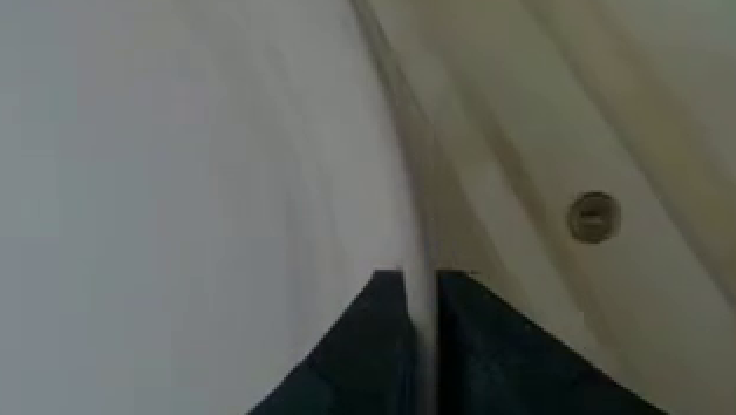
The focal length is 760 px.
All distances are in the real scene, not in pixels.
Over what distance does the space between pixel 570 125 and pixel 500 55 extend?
23 millimetres

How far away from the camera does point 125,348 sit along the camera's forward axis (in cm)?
15.0

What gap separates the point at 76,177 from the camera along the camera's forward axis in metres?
0.150

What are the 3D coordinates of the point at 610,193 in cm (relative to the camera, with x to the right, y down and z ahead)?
(4.0, -0.2, 12.6)

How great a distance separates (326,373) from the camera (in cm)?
7.4

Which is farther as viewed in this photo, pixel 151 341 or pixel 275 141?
pixel 151 341

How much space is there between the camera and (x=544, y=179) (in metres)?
0.134

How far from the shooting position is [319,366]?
7.6 centimetres

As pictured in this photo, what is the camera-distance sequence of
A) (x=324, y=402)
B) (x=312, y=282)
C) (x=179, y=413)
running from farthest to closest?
(x=179, y=413)
(x=312, y=282)
(x=324, y=402)

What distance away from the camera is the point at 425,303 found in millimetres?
96

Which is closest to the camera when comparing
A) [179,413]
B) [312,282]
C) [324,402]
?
[324,402]

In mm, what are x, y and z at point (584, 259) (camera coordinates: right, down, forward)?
(36, 8, 126)

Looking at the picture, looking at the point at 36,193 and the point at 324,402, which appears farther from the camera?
the point at 36,193

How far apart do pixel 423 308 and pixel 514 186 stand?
0.156 feet

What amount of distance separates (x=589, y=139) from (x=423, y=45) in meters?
0.045

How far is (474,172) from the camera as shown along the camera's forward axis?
143 millimetres

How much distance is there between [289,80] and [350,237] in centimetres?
2.6

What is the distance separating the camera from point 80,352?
0.511ft

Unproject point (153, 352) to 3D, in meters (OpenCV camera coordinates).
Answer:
(-0.041, 0.028, 0.147)

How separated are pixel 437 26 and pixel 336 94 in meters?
0.055

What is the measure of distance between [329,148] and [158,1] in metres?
0.043

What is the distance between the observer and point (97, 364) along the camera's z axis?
0.154 metres

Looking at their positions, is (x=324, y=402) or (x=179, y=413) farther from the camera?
(x=179, y=413)
